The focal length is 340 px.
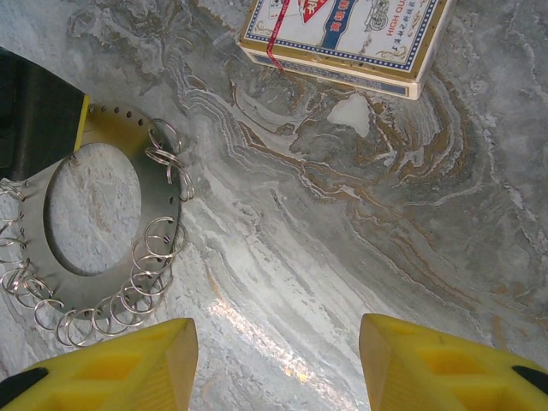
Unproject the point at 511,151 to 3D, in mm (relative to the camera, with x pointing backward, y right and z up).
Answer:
(-134, 96, 22)

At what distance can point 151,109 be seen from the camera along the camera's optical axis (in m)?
0.21

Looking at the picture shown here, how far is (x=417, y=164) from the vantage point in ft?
0.48

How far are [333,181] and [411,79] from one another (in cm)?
5.5

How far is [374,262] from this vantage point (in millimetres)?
150

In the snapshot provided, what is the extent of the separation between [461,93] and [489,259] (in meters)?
0.07

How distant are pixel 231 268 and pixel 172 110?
10.1 centimetres

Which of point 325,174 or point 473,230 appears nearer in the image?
point 473,230

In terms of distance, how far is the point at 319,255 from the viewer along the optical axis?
160 mm

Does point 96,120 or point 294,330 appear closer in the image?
point 294,330

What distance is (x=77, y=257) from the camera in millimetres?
220

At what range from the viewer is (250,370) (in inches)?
6.62

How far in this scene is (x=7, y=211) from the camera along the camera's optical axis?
252 millimetres

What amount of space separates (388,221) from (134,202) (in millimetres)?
148

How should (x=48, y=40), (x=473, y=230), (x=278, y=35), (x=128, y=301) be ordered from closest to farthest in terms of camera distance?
(x=473, y=230), (x=278, y=35), (x=128, y=301), (x=48, y=40)

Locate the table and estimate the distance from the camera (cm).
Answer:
[342,232], 15.6 cm

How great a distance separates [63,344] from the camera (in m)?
0.22

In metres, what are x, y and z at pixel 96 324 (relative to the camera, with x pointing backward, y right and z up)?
(-0.189, -0.102, -0.068)

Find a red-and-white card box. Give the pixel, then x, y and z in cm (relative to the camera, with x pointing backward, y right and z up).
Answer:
[342,35], at (-14.5, 3.0, 7.5)
